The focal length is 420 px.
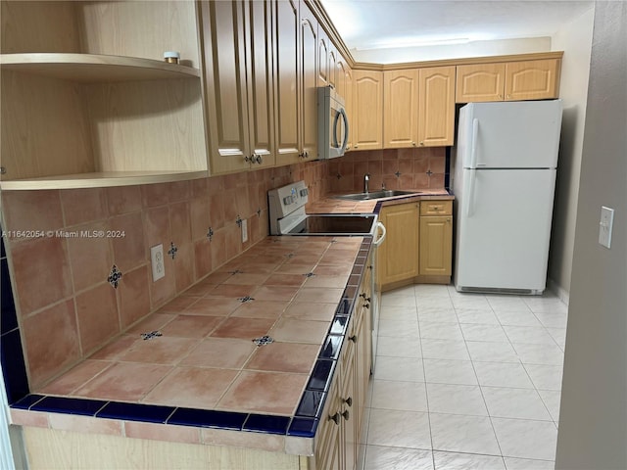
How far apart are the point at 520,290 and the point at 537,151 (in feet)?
4.04

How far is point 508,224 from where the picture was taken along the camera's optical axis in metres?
3.68

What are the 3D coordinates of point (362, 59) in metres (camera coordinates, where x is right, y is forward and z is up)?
(0.51, 4.37, 1.83)

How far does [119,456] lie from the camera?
864 mm

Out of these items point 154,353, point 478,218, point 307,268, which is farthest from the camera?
point 478,218

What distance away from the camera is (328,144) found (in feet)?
7.99

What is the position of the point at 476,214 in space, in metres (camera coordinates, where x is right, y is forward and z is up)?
(1.44, 3.70, 0.18)

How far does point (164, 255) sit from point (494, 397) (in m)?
1.95

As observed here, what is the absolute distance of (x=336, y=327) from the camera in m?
1.19

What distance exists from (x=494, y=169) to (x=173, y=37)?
3.19m

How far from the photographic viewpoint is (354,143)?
409cm

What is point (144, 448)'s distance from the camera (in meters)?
0.85

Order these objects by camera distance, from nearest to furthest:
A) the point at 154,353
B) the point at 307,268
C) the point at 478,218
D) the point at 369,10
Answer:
the point at 154,353 < the point at 307,268 < the point at 369,10 < the point at 478,218

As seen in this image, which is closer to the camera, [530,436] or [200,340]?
[200,340]

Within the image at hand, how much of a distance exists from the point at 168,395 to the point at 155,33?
0.84m

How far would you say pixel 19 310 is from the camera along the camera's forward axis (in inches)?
33.7

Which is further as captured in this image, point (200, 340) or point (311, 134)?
point (311, 134)

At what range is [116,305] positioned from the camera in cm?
115

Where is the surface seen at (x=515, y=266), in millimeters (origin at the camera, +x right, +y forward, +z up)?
(1795, 3732, -283)

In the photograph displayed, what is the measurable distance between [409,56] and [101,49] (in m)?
3.81

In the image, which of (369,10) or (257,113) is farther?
(369,10)

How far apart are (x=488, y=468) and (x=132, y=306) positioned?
1.63 meters

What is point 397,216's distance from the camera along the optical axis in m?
3.88
